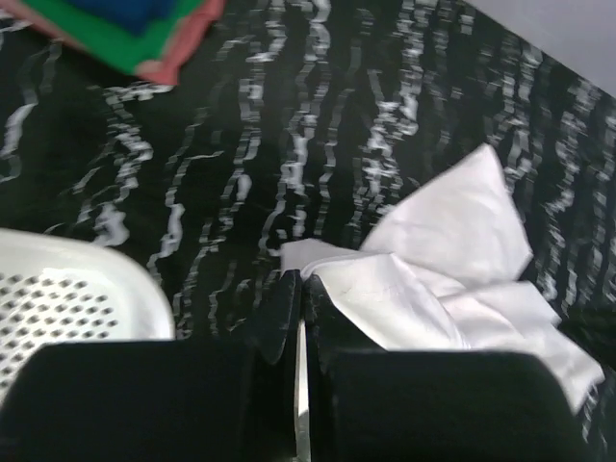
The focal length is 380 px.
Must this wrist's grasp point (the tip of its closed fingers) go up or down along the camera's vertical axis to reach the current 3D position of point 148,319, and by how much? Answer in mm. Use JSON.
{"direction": "down", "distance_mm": 46}

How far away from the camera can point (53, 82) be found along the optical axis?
1.058 ft

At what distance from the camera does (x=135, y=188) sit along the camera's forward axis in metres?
0.347

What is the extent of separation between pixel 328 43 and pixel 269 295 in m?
0.293

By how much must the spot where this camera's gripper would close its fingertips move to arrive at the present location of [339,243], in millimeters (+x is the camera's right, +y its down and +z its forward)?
(36, -8, 282)

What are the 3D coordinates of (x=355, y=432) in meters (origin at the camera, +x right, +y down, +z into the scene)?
(0.004, 0.016, 0.031)

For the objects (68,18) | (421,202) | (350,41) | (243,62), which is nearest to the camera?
(68,18)

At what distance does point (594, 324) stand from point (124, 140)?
1.401 ft

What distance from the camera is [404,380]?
32 millimetres

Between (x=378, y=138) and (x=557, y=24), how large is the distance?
0.323 meters

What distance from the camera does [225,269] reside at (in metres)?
0.380

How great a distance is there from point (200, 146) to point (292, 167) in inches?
3.85

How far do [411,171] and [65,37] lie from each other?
1.240 feet

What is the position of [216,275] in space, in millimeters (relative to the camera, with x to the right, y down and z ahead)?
(-93, 41, 376)

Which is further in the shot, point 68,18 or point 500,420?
point 68,18

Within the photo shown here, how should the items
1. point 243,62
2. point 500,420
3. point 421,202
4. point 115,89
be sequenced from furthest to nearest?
point 421,202, point 243,62, point 115,89, point 500,420

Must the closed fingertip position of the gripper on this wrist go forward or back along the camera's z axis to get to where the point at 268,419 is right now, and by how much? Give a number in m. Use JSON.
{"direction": "back", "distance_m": 0.093}

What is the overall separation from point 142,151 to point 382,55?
304mm

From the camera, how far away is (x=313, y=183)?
419 mm

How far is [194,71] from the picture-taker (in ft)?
1.212

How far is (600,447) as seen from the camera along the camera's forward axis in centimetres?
62.0

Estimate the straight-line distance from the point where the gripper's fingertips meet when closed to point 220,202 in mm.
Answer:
251

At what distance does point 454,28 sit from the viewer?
505mm

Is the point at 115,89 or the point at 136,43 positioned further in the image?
the point at 115,89

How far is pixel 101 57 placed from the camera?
0.987ft

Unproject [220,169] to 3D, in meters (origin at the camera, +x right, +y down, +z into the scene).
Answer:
(-0.089, -0.065, 0.379)

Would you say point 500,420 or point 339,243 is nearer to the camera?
point 500,420
